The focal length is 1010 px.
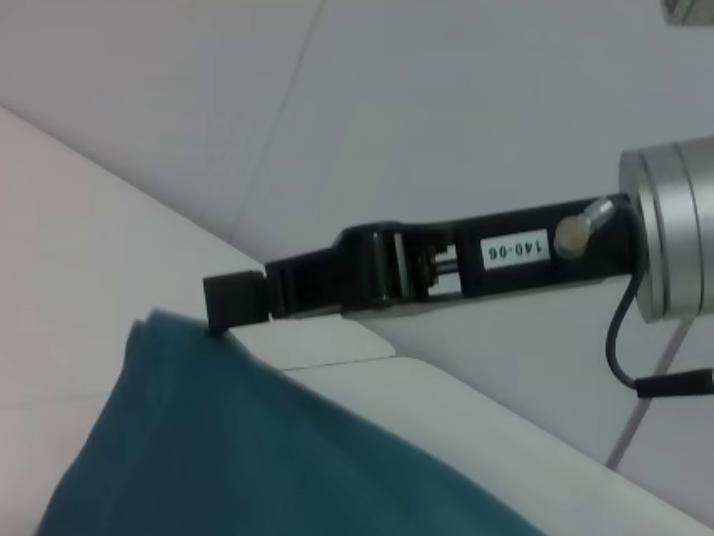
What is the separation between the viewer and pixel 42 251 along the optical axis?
681 mm

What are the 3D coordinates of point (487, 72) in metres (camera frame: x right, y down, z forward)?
(0.102, -0.153, 0.798)

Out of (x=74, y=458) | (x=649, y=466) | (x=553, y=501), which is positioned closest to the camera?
(x=74, y=458)

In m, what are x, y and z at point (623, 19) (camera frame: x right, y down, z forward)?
(0.194, -0.181, 0.745)

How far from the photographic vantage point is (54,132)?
1017mm

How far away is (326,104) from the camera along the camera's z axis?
0.872 meters

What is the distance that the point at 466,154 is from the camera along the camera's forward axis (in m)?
0.807

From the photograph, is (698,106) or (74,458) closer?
(74,458)

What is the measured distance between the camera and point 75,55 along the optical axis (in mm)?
1003

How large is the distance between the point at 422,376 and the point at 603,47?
278mm

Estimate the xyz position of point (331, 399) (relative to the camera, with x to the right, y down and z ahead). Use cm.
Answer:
(-1.6, 8.3, 63.9)

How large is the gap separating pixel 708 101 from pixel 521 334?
0.218m

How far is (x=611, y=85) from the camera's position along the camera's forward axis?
0.749 meters

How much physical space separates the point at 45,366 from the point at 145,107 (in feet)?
1.630

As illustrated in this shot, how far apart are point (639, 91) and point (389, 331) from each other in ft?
0.892

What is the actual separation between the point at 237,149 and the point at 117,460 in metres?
0.528

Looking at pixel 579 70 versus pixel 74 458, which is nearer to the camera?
pixel 74 458

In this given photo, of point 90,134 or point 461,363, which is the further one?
point 90,134

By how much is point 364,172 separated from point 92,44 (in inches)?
12.67

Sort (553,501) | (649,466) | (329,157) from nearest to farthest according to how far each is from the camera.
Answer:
(553,501) < (649,466) < (329,157)

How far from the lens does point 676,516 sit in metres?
0.699

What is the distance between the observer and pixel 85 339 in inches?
22.35

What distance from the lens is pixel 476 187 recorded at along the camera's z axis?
80.2 centimetres
